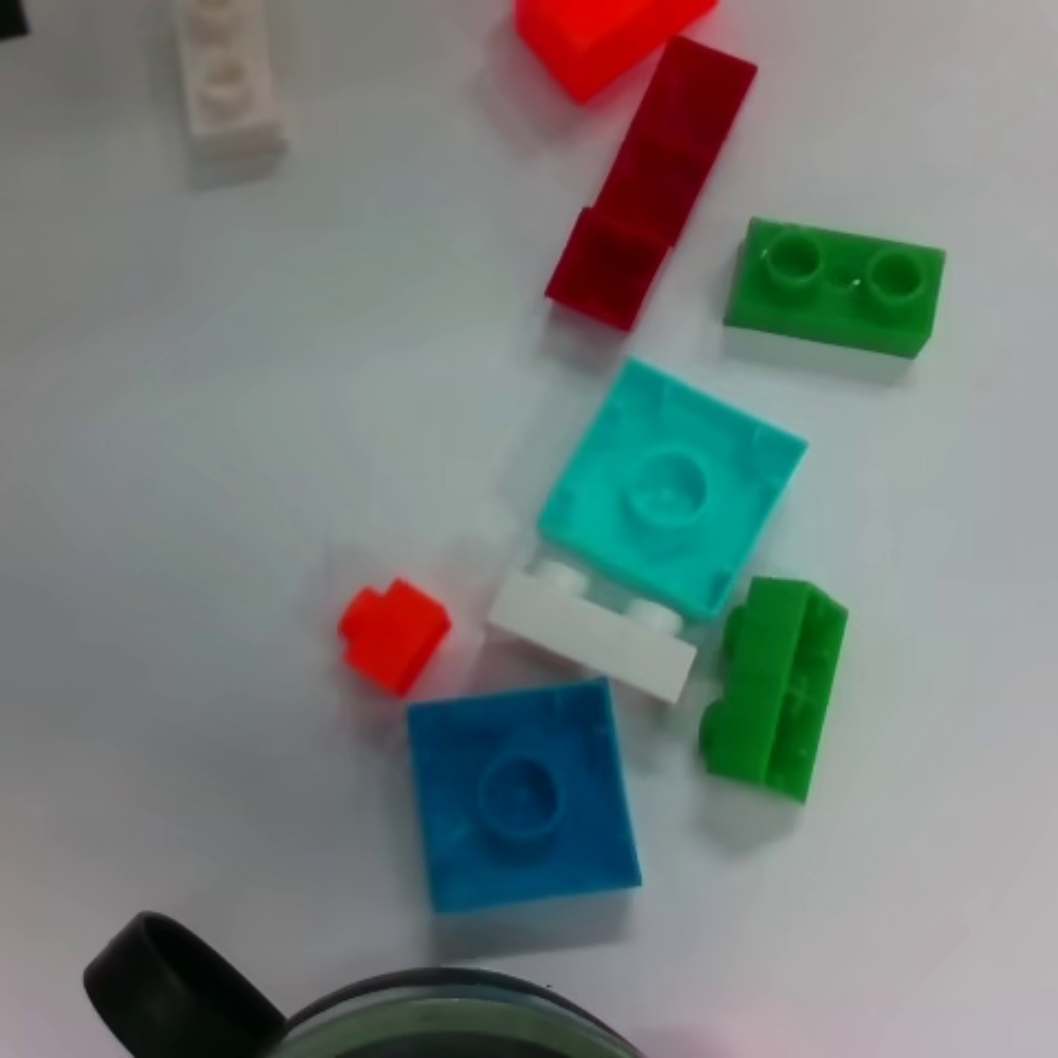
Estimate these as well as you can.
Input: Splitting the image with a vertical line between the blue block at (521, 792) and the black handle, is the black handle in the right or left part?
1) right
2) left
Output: 2)
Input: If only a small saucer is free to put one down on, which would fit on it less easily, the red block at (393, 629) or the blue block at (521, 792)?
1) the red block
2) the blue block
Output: 2)
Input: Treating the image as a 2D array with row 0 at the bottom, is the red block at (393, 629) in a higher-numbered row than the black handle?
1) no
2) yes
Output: 2)
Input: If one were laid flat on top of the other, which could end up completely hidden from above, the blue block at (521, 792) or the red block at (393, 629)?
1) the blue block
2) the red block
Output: 2)
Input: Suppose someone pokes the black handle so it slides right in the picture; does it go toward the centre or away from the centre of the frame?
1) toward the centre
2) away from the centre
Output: 1)
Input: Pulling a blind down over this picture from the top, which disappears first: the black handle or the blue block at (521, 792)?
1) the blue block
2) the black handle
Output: 1)
